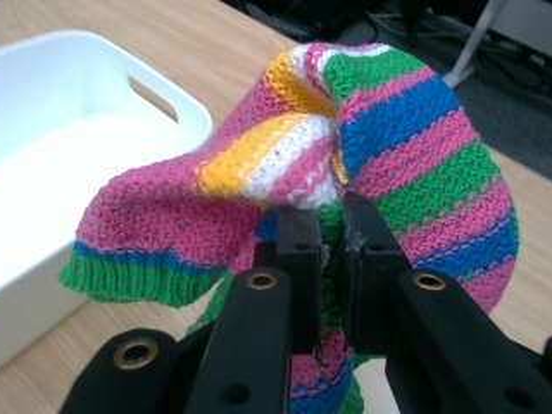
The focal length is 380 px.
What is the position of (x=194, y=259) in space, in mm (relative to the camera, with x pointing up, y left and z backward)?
(-19, 29, -134)

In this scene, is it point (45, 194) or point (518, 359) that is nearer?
point (518, 359)

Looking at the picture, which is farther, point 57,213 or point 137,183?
point 57,213

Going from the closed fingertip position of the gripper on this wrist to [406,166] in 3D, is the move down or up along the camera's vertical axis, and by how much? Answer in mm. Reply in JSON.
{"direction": "up", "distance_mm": 19}

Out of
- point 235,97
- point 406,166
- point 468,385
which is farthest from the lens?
point 235,97

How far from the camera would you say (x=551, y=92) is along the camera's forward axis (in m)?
1.61

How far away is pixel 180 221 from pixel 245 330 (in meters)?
0.08

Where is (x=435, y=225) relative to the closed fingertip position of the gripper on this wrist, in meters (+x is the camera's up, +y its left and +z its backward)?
(0.001, -0.037, -0.001)

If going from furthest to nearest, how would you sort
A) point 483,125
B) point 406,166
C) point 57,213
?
point 483,125 → point 57,213 → point 406,166

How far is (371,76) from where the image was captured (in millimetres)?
112

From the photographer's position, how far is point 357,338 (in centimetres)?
8.0

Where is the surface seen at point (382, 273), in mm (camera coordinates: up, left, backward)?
(-13, -22, -76)

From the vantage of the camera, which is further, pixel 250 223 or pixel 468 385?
pixel 250 223

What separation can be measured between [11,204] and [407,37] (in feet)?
6.02

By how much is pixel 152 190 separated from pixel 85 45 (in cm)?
30.8

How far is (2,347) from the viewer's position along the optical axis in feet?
0.81

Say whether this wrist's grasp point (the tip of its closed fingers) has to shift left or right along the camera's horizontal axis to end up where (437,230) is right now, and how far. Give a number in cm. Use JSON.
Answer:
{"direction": "right", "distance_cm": 3.8}

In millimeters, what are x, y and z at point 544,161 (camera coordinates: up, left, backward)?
(167, -982, -1337)

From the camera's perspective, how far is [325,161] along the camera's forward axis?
109 mm

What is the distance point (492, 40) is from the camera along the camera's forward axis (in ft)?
5.64

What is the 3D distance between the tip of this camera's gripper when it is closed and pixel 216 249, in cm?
4.0

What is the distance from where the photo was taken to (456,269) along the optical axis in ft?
0.38

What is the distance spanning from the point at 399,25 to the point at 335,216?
2.07 metres

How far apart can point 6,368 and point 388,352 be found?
0.947 feet

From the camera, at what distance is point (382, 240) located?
0.08 metres

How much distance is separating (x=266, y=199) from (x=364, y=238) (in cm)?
3.3

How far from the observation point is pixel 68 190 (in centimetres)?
35.5
